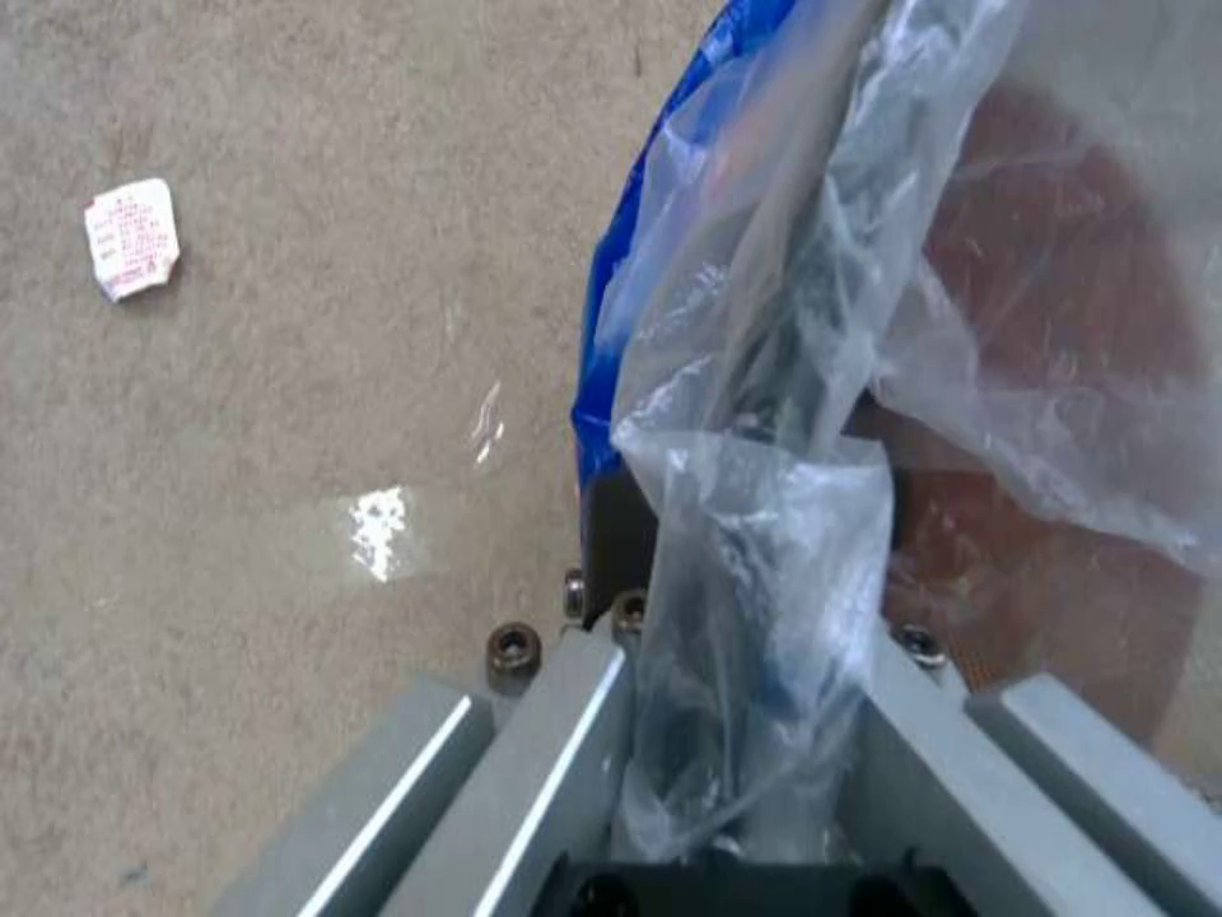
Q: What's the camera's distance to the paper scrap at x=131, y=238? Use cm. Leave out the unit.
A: 35.7
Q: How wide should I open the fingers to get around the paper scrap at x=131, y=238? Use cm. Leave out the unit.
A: 4.9
